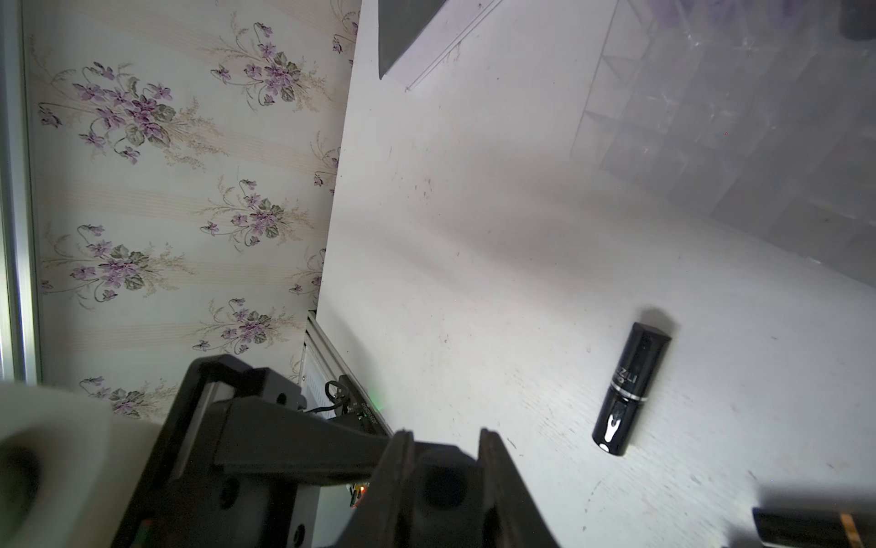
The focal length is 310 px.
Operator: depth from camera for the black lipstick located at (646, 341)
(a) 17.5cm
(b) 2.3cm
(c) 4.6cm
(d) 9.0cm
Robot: a
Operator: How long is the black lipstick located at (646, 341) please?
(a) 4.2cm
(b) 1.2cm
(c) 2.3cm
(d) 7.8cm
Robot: d
